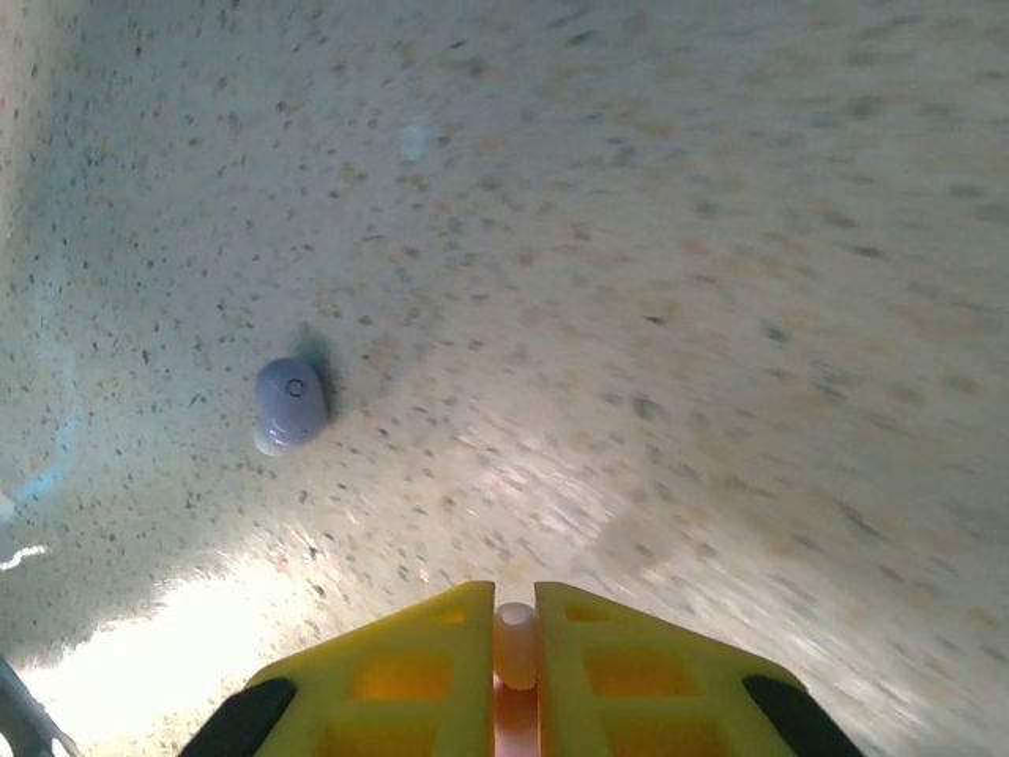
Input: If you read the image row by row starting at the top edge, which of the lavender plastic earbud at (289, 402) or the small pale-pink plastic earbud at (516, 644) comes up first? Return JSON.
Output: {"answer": "the lavender plastic earbud"}
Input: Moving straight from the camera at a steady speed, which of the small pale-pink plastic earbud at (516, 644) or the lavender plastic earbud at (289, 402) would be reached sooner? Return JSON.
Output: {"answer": "the small pale-pink plastic earbud"}
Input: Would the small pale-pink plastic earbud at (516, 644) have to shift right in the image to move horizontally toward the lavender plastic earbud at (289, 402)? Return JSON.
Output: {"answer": "no"}
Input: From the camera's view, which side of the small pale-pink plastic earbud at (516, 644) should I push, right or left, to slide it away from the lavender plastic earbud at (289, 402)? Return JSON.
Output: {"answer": "left"}
